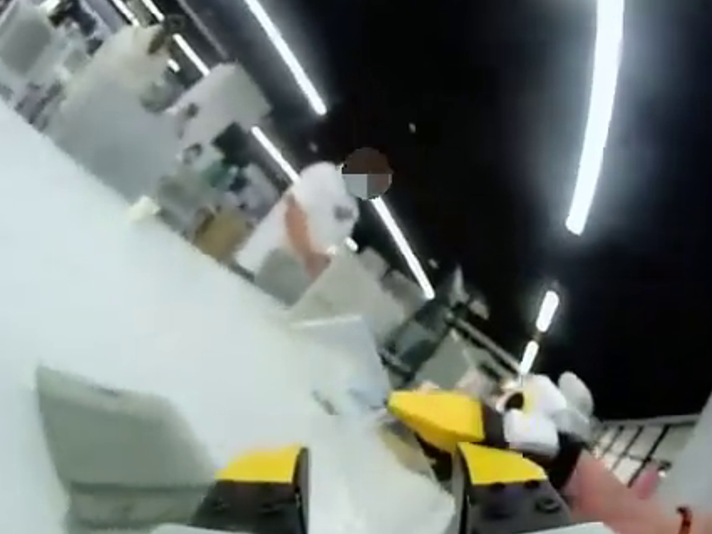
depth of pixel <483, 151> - 3.1 m.
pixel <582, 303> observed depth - 3.5 m.
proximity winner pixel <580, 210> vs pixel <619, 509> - Pixel <619, 509>.
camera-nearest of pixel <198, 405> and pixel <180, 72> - Pixel <198, 405>.
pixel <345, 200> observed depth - 1.8 m.
